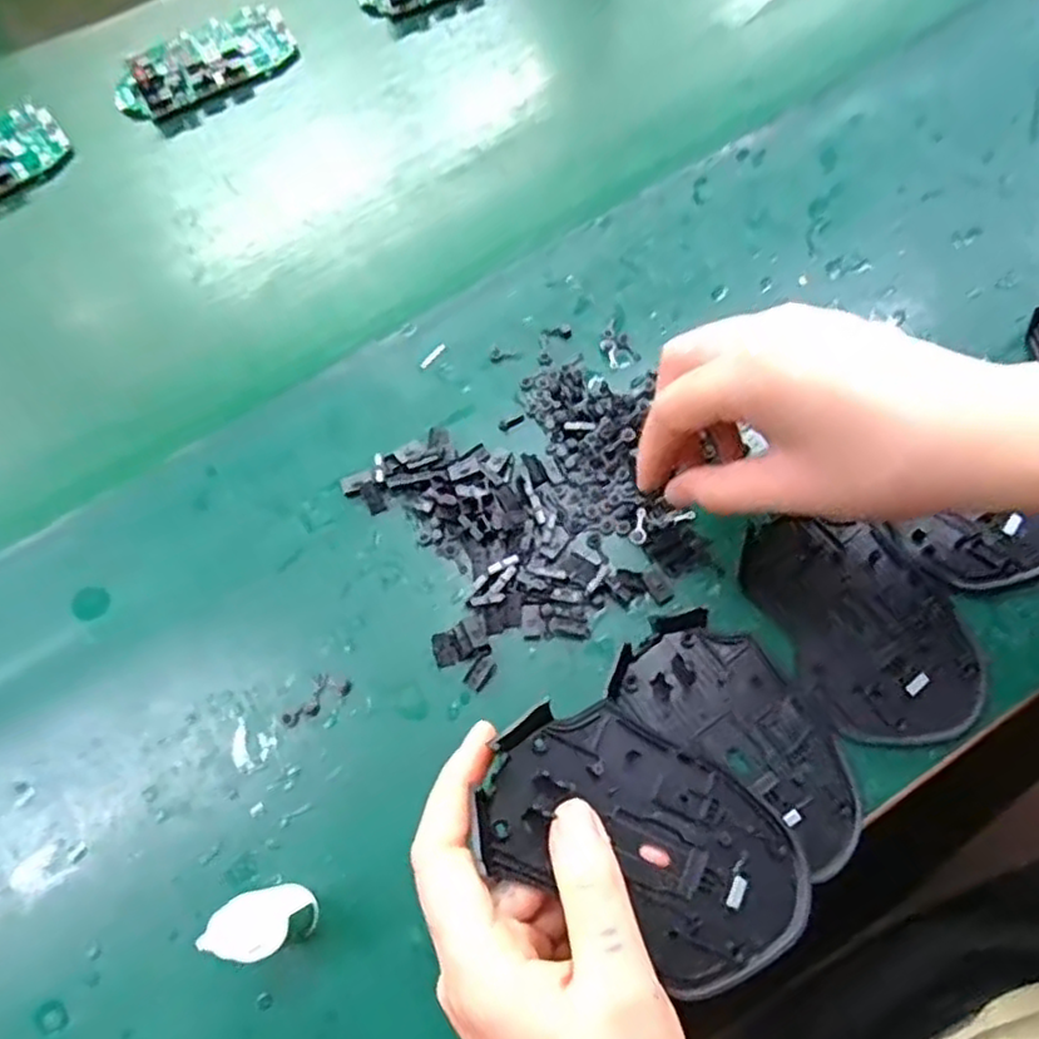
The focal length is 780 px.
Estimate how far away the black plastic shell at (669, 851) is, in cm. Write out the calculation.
Endpoints: (494, 750), (796, 945)
Real span ≈ 12.0 cm
Span in pixels = √((796 − 494)² + (945 − 750)²) = 359 px
Depth = focal length × real span / span in pixels = 780 × 12.0 / 359 = 26.1 cm
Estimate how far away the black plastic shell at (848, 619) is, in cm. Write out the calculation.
Endpoints: (786, 517), (938, 745)
Real span ≈ 11.6 cm
Span in pixels = √((938 − 786)² + (745 − 517)²) = 274 px
Depth = focal length × real span / span in pixels = 780 × 11.6 / 274 = 33.0 cm
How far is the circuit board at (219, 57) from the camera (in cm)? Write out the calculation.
Endpoints: (116, 103), (290, 30)
Real span ≈ 10.2 cm
Span in pixels = √((290 − 116)² + (103 − 30)²) = 189 px
Depth = focal length × real span / span in pixels = 780 × 10.2 / 189 = 42.1 cm
